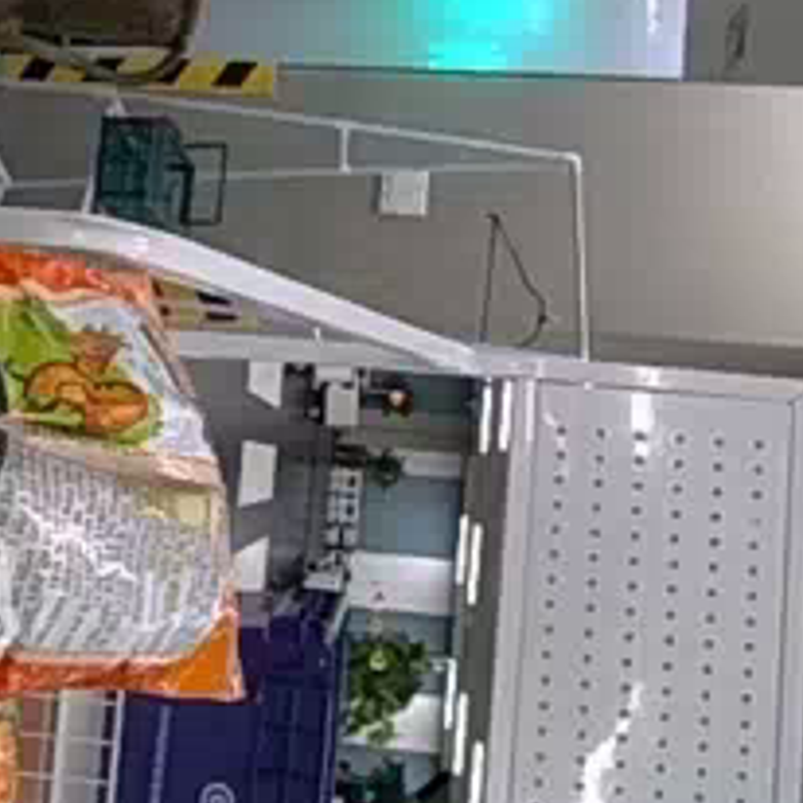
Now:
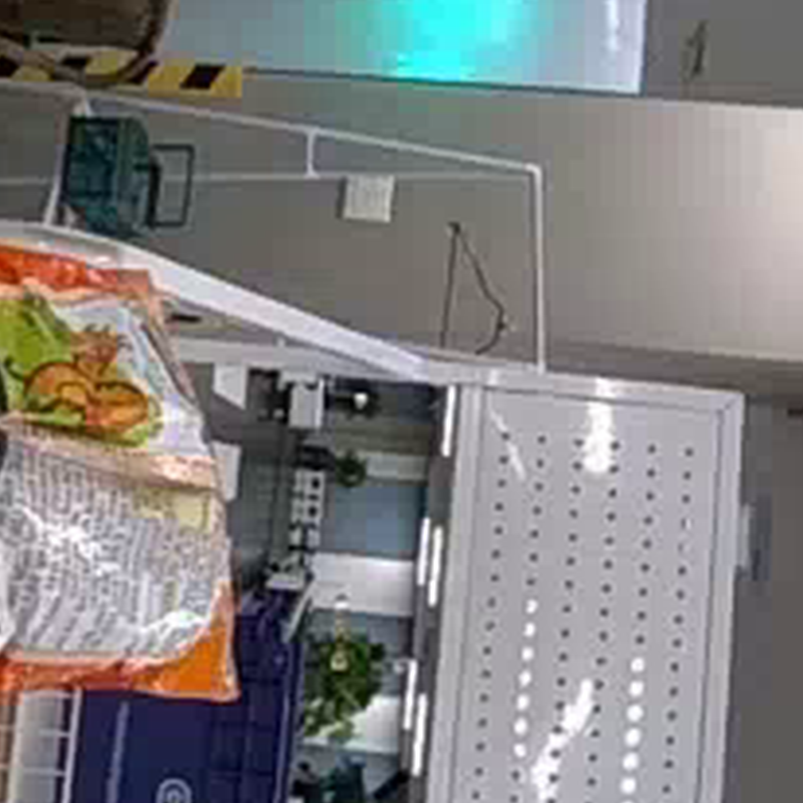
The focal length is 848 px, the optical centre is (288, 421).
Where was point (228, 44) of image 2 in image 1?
[261, 41]
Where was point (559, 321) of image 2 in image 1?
[603, 312]
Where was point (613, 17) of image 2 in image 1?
[652, 1]
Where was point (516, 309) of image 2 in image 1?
[558, 301]
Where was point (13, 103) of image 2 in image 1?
[45, 105]
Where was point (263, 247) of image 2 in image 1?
[298, 244]
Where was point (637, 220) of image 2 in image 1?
[681, 208]
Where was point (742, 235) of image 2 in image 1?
[792, 221]
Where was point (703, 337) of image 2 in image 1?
[753, 327]
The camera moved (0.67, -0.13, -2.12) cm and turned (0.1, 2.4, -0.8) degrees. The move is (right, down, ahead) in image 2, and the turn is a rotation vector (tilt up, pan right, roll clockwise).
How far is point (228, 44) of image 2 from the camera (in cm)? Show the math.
Match in image 1: (261, 41)
Lens distortion: small
With the camera's turn undone = (261, 41) rotated by (-0.1, -2.4, 0.8) degrees = (231, 41)
Shift in x = 231 - 228 = 3 px, too small to triangulate
Estimated depth ~ 259.8 cm
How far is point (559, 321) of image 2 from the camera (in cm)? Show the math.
Match in image 1: (603, 312)
Lens distortion: small
With the camera's turn undone = (603, 312) rotated by (-0.1, -2.4, 0.8) degrees = (565, 319)
Shift in x = 565 - 559 = 6 px, too small to triangulate
Estimated depth ~ 219.1 cm
